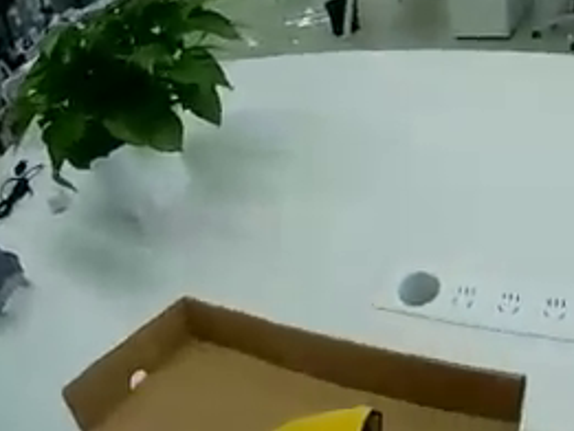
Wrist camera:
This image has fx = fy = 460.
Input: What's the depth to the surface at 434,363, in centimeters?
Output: Approx. 28.3 cm
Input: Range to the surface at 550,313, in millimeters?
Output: Approx. 344 mm
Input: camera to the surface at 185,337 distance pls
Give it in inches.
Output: Approx. 16.3 in
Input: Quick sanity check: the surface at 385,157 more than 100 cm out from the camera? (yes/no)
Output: No
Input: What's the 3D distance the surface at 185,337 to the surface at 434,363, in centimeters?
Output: Approx. 23.2 cm
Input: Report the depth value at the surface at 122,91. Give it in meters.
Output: Approx. 0.560 m
